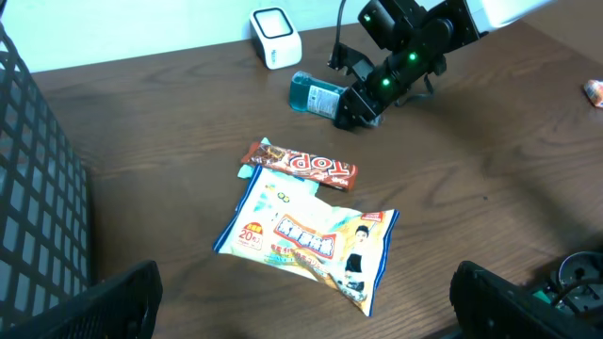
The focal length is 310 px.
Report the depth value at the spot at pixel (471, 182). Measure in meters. ~0.523 meters.
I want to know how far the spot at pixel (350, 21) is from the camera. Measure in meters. ~0.847 meters.
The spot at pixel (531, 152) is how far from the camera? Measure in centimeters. ~57.8 centimeters.
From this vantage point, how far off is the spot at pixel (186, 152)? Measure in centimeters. ~52.3 centimeters.
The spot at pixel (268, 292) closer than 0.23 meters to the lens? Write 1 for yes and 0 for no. 0
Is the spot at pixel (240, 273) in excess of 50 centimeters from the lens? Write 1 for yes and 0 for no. 0
